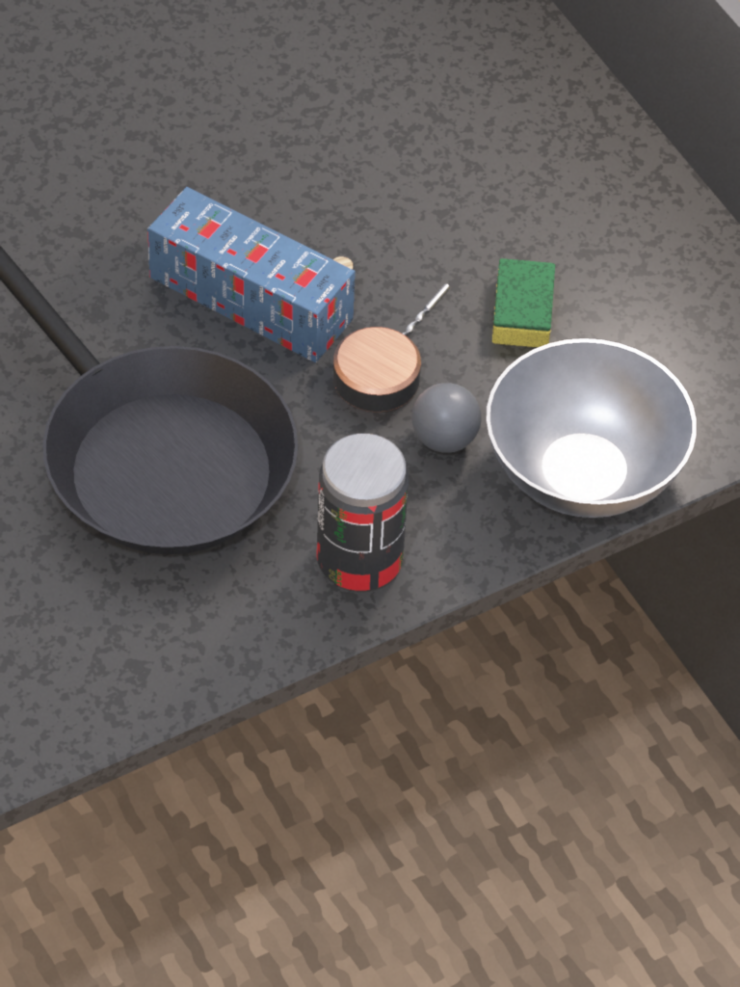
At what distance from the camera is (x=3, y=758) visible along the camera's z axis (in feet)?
8.61

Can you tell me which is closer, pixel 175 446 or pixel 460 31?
pixel 175 446

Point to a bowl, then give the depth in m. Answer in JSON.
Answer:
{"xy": [590, 427], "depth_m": 2.861}

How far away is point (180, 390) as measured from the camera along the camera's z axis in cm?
287.1

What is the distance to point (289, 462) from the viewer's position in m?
2.78

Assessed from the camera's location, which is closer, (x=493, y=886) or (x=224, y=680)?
(x=224, y=680)

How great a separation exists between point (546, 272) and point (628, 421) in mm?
191

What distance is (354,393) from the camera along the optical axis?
285.5 cm

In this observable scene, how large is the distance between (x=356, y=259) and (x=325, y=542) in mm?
401

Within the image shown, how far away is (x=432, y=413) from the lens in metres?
2.80

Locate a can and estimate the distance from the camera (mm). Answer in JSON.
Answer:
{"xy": [377, 369], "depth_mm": 2859}

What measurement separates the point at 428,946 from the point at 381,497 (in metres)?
0.89

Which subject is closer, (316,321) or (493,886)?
(316,321)

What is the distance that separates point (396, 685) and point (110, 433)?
2.743ft

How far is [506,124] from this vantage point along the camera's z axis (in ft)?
10.20

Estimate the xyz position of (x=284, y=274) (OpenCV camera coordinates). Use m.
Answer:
(-0.083, -0.213, 2.877)

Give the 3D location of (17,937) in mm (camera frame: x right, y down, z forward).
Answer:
(-399, 503, 3352)

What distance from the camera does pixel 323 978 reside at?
3333 millimetres

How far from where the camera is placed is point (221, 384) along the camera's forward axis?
9.382 ft
